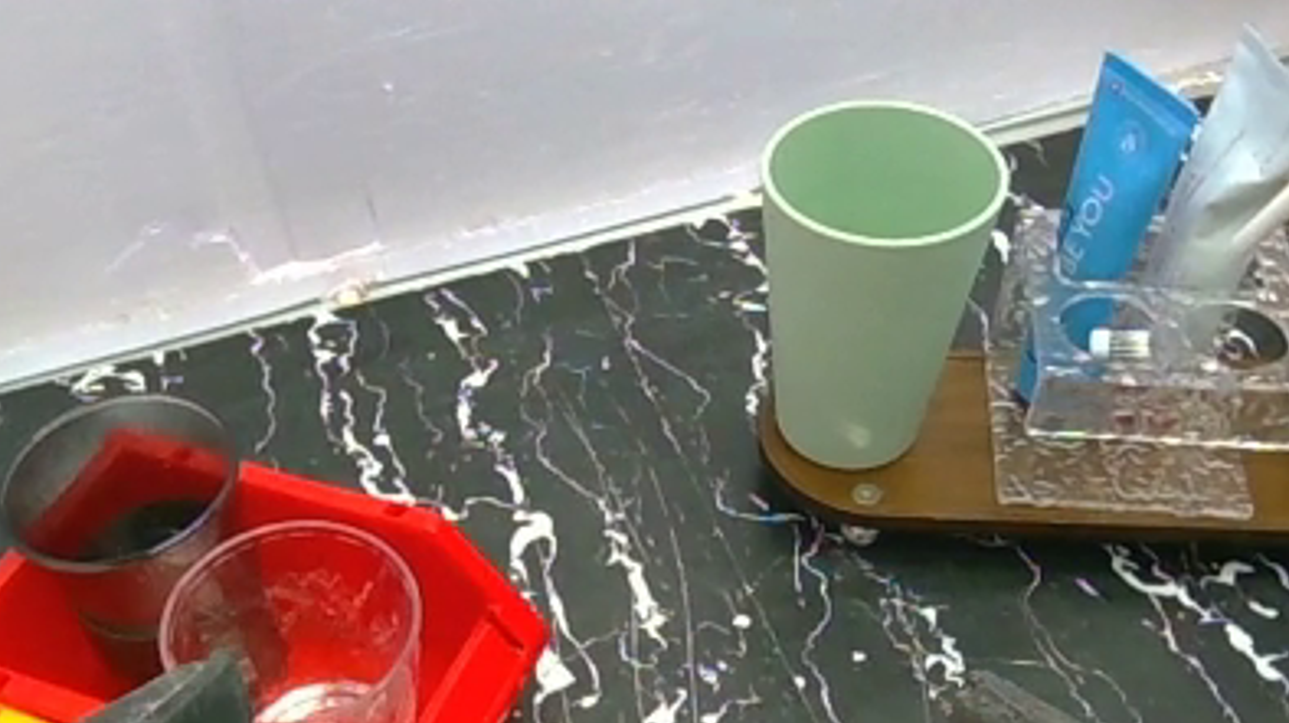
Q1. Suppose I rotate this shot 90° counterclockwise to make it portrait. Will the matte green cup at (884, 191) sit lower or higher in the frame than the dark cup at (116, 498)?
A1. Higher.

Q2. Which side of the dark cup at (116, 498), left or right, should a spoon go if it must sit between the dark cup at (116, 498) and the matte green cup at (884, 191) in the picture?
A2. Right.

